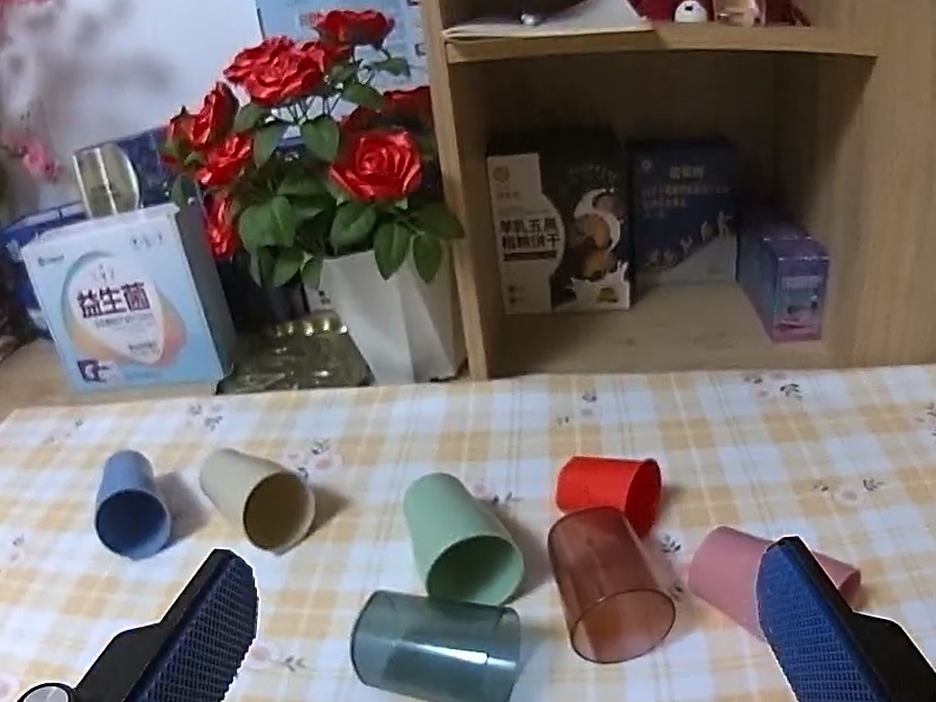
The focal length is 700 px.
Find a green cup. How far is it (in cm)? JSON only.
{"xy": [465, 530], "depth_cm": 45.2}
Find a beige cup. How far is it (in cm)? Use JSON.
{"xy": [259, 494], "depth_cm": 55.4}
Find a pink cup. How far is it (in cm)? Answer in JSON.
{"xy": [726, 565], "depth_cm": 42.4}
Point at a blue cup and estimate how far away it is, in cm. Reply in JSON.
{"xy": [134, 525], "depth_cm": 56.3}
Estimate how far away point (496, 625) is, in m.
0.384
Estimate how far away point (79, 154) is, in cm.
82.2
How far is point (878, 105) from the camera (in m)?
0.557
